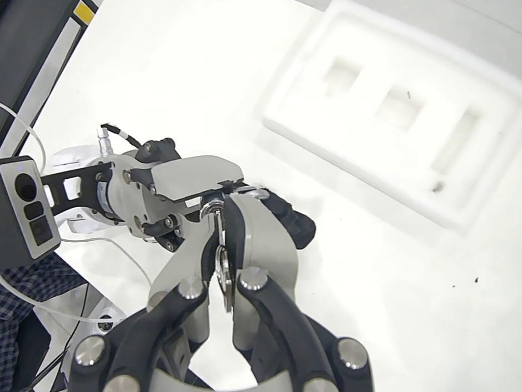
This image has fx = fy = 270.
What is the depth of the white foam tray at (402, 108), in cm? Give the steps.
Actual span ≈ 31.6 cm
Edges: (299, 50), (506, 167)
Span in the image = √((506 − 299)² + (167 − 50)²) = 238 px
Distance from the camera = focal length × actual span / span in the image = 270 × 31.6 / 238 = 35.8 cm
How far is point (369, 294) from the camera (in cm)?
37.8
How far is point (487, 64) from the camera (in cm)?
31.1
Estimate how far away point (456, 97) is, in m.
0.329
